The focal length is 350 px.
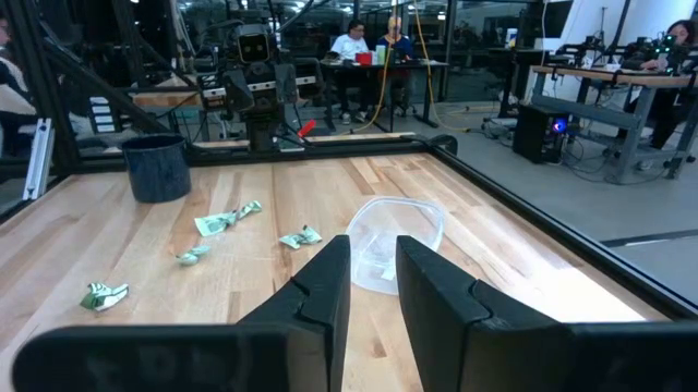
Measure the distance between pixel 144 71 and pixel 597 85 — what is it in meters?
3.522

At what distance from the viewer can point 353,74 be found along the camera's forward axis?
3.920 meters

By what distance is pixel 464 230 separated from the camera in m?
0.490

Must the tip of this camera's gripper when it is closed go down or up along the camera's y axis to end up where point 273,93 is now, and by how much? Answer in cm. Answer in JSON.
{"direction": "up", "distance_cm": 18.2}

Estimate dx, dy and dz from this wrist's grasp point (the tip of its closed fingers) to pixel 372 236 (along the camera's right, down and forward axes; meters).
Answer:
(0.023, 0.036, 0.357)

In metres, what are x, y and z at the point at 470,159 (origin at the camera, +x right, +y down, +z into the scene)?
(1.154, -0.334, 3.321)

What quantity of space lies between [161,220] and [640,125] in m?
3.240

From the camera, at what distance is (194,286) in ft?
1.227

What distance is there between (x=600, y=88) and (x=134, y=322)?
147.22 inches

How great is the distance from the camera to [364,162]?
73.9cm

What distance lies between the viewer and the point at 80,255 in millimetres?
422

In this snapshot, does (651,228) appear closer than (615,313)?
No

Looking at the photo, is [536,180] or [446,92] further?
[446,92]

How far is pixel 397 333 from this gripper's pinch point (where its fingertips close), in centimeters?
23.5

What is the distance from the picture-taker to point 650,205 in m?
2.467

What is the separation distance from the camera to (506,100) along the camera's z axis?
12.910ft

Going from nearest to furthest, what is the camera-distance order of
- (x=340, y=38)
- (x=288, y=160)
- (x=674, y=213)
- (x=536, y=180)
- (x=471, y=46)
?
(x=288, y=160)
(x=674, y=213)
(x=536, y=180)
(x=340, y=38)
(x=471, y=46)

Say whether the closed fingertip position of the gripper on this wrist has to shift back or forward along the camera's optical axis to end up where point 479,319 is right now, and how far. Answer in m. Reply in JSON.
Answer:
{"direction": "back", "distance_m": 0.049}

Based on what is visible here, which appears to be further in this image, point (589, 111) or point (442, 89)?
point (442, 89)

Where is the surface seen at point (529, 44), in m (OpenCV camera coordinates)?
(2.062, -1.710, 3.987)

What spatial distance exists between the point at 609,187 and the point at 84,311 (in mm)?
3325

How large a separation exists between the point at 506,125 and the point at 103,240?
403.9 centimetres

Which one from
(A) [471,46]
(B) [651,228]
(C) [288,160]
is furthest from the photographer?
(A) [471,46]

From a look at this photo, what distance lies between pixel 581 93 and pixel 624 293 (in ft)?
11.872

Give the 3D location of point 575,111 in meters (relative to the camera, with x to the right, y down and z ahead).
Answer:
(1.967, -0.721, 3.039)

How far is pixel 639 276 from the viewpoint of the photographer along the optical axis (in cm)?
37.3

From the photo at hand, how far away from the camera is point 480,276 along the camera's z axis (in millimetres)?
394
